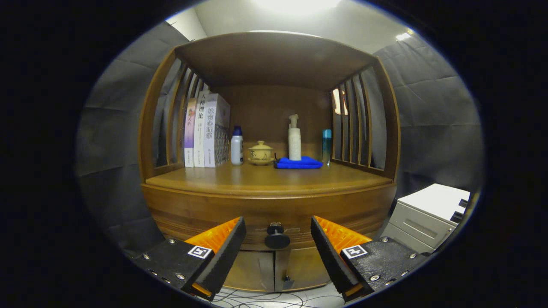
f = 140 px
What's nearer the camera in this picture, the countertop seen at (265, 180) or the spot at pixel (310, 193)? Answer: spot at pixel (310, 193)
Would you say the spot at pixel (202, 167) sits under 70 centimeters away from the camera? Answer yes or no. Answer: Yes
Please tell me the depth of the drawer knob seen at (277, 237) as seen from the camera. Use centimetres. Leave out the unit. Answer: 16.1
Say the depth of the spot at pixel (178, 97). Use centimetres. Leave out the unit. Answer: 26.9
